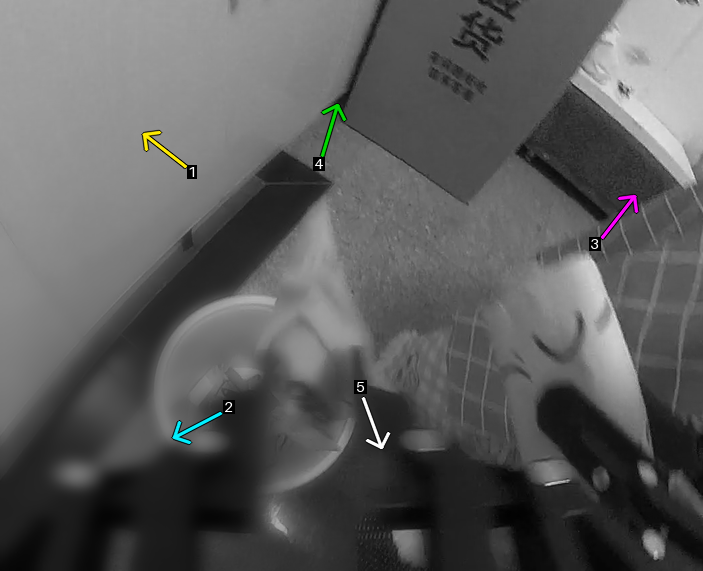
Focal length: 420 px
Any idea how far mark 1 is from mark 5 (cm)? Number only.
48
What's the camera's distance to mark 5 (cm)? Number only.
8
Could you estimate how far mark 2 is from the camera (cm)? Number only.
41
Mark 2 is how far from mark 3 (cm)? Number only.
148
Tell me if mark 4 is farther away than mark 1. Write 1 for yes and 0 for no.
1
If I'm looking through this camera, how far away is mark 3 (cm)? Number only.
117
